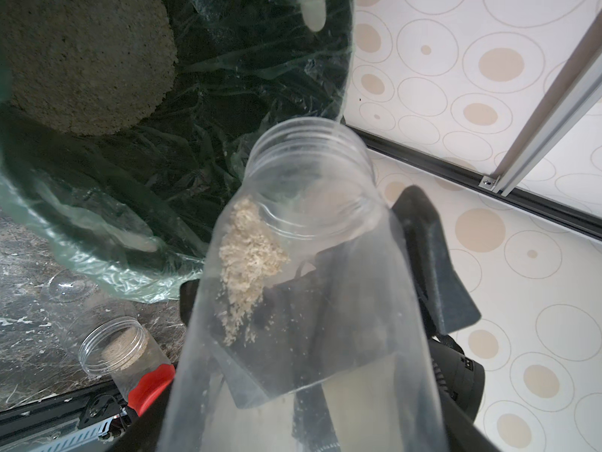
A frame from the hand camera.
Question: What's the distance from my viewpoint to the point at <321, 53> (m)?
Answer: Depth: 0.186 meters.

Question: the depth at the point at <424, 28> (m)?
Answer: Roughly 0.394 meters from the viewpoint.

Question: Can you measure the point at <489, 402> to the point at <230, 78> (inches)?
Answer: That's roughly 30.2 inches.

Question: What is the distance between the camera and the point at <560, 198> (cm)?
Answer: The depth is 56.0 centimeters.

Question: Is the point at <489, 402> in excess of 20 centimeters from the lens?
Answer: Yes.

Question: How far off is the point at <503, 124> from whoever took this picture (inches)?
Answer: I'd estimate 18.7 inches.

